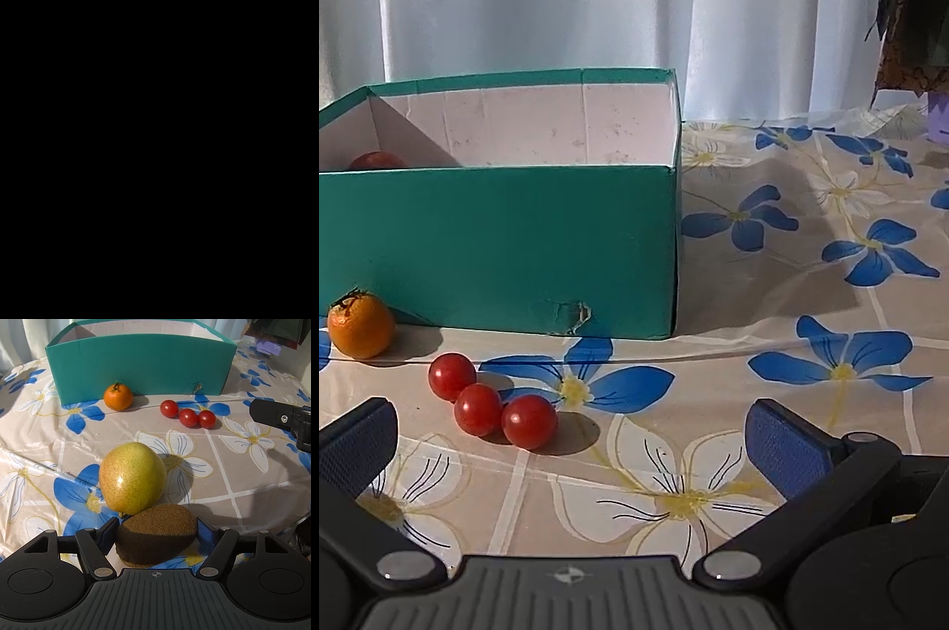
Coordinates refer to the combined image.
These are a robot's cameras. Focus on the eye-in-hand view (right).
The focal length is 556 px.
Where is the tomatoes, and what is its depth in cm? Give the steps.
Pixel: (494, 403)
Endpoints: (478, 383), (478, 436)
Apparent span = 436 - 383 = 53 px
True span ≈ 2.6 cm
Depth = focal length × true span / apparent span = 556 × 2.6 / 53 = 27.3 cm
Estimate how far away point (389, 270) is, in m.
0.321
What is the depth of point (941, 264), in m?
0.352
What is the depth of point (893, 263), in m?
0.358
